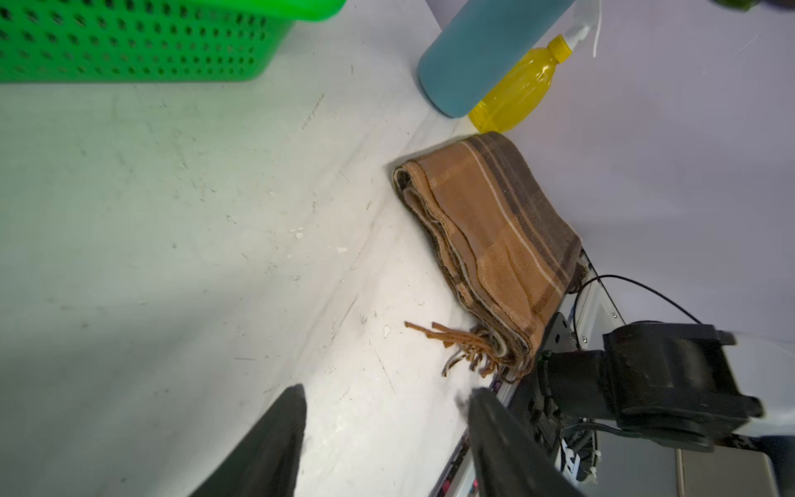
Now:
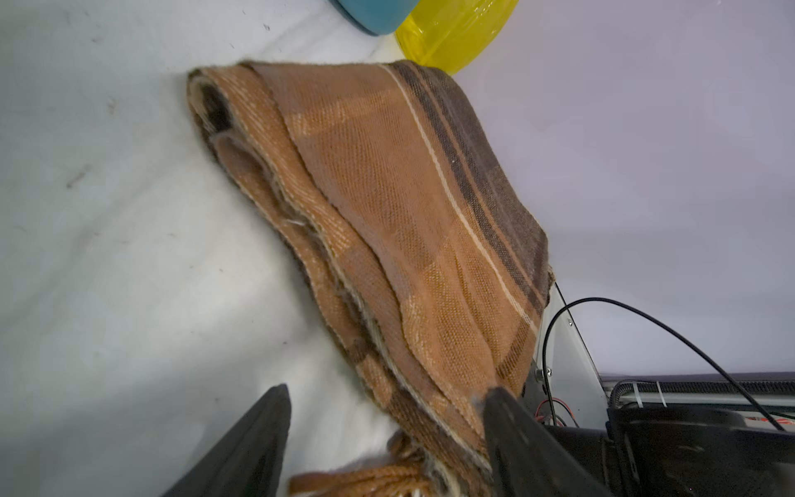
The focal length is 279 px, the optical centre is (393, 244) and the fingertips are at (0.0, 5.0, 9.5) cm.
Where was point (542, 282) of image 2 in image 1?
[569, 266]
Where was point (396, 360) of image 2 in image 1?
[474, 286]
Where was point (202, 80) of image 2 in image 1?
[401, 169]
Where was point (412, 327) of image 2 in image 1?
[482, 272]
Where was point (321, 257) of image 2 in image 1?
[443, 236]
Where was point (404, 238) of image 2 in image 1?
[477, 231]
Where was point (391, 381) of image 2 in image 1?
[472, 295]
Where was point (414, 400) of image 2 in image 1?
[483, 305]
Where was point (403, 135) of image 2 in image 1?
[475, 179]
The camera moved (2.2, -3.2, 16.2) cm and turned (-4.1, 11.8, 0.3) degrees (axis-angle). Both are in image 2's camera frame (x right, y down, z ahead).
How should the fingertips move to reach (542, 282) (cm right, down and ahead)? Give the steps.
Same point in image 1: (569, 266)
Lens distortion: small
Without the rotation = (569, 266) rotated by (4.1, -11.8, -0.3) degrees = (497, 244)
Parallax in x = 497 - 542 = -45 px
Pixels from centre = 497 - 393 = 104 px
Depth = (focal length × move right - pixels from centre × move ahead) / parallax = (279 × 2.2 - 104 × 16.2) / (-45) = (613.8 - 1684.8) / (-45) = -1071 / (-45) = 23.8 cm
Right of the camera ≈ 12.8 cm
Down from the camera ≈ 3.0 cm
Offset = (right, down, depth) - fingertips = (12.8, 3.0, 23.8) - (0.0, 5.0, 9.5) = (12.8, -2.0, 14.3) cm
Between the fingers? no
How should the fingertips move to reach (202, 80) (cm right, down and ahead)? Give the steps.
Same point in image 1: (401, 169)
Lens distortion: small
Without the rotation = (401, 169) rotated by (4.1, -11.8, -0.3) degrees = (342, 146)
Parallax in x = 342 - 202 = 140 px
Pixels from centre = 342 - 393 = -51 px
Depth = (focal length × move right - pixels from centre × move ahead) / parallax = (279 × 2.2 - (-51) × 16.2) / 140 = (613.8 - (-826.2)) / 140 = 1440 / 140 = 10.3 cm
Right of the camera ≈ -7.1 cm
Down from the camera ≈ -5.7 cm
Offset = (right, down, depth) - fingertips = (-7.1, -5.7, 10.3) - (0.0, 5.0, 9.5) = (-7.1, -10.7, 0.8) cm
Between the fingers? no
